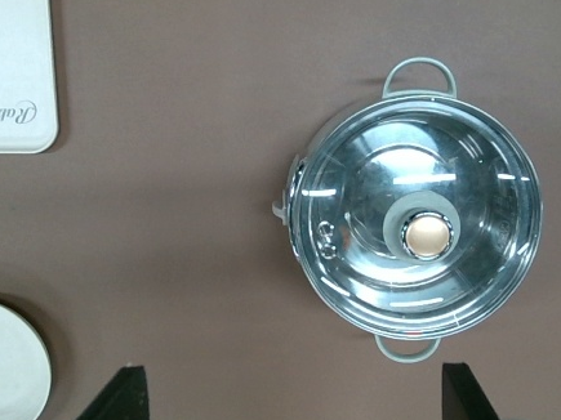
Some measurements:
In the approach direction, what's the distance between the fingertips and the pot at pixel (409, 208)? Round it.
Something like 29 cm.
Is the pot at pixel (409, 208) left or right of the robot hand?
Right for the pot at pixel (409, 208).
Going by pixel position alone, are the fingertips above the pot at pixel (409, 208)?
No.
